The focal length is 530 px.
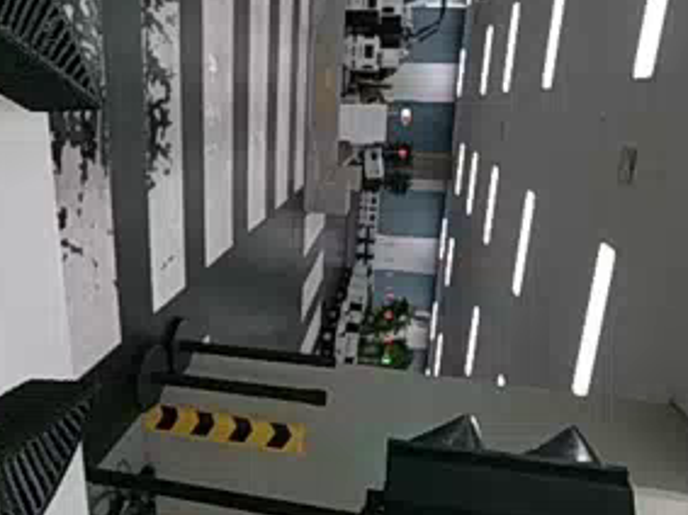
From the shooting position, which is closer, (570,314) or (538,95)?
(570,314)

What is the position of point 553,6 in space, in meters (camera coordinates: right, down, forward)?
(2.296, -2.800, 6.024)

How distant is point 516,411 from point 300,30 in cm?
438.9

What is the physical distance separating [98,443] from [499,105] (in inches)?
311.86

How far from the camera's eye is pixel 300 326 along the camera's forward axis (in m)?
7.341

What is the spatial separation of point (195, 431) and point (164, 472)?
328 mm

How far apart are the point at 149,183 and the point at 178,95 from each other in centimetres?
54.3

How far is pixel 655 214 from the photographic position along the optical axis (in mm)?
3392

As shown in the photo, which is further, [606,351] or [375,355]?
[375,355]

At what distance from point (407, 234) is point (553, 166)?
800.1cm

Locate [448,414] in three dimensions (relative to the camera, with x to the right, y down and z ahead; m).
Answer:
(0.522, 0.799, 2.775)

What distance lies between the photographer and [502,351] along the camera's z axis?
704.8 cm

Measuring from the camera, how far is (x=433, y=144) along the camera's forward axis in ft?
42.829

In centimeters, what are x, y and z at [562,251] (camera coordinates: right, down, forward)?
(198.0, -6.1, 505.5)

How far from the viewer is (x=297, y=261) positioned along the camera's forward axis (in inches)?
258.45

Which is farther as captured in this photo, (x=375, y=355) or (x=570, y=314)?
(x=375, y=355)

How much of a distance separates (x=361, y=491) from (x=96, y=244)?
163.8 centimetres

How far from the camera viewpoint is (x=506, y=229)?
7483 mm

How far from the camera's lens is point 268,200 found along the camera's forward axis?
188.50 inches

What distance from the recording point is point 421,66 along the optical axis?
12852mm

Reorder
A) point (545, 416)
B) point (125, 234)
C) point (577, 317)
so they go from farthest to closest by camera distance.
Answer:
point (577, 317) → point (545, 416) → point (125, 234)

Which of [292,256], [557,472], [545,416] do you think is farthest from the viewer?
[292,256]

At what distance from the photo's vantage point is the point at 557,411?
287.5 centimetres
